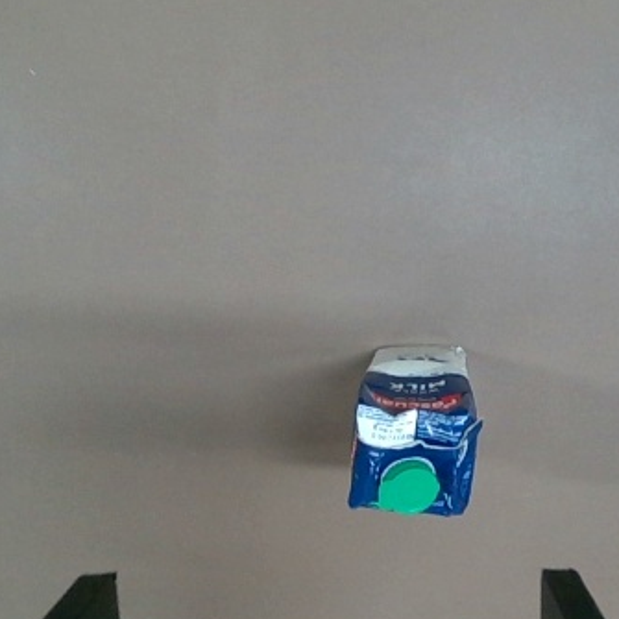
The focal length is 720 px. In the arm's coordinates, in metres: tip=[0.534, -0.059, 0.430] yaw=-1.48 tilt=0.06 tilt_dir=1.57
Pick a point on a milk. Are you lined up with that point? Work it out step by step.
Milk: at (416, 431)
Going straight down, the gripper lands at: (390, 336)
Offset right in the picture ~ 0.021 m
Offset up in the picture ~ -0.028 m
Picture right, in the arm's axes = (cos(yaw), sin(yaw)) = (cos(-1.48), sin(-1.48)) = (0.091, -0.996)
Picture up, in the arm's axes = (-sin(yaw), cos(yaw)) = (0.996, 0.091)
Move = offset right * picture right + offset up * picture up = 0.021 * (0.091, -0.996) + (-0.028) * (0.996, 0.091) = (-0.026, -0.023) m
Target = tip + move = (0.534, -0.059) + (-0.026, -0.023) = (0.508, -0.082) m
Length of the move = sqrt((-0.026)**2 + (-0.023)**2) = 0.035 m
Lined up (within 0.02 m)? 0.035 >= 0.02, so no
